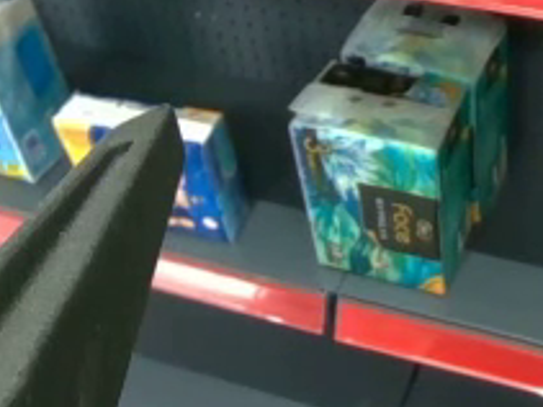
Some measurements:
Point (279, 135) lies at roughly 93.5 centimetres from the camera.
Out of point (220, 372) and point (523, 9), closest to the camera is point (523, 9).
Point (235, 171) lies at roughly 83.8 centimetres from the camera.
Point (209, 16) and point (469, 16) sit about 31.5 centimetres from each other.
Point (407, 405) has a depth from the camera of 106.5 centimetres.
